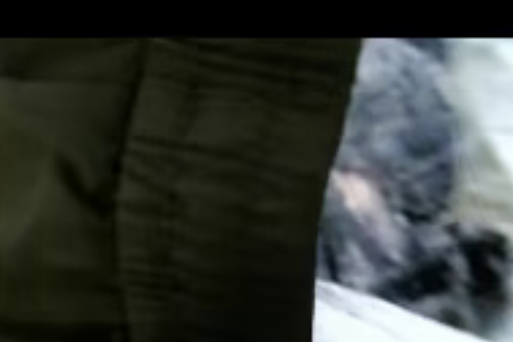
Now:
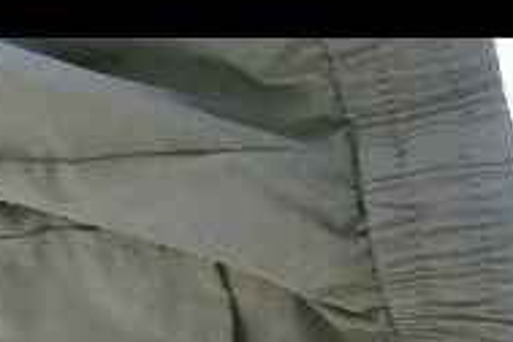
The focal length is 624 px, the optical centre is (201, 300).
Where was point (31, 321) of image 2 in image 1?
out of view
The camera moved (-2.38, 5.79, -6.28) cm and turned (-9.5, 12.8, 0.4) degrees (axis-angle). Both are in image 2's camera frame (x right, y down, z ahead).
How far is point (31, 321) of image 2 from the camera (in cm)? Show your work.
Match in image 1: out of view, so can't triangulate
Depth by eye ≈ 27.2 cm
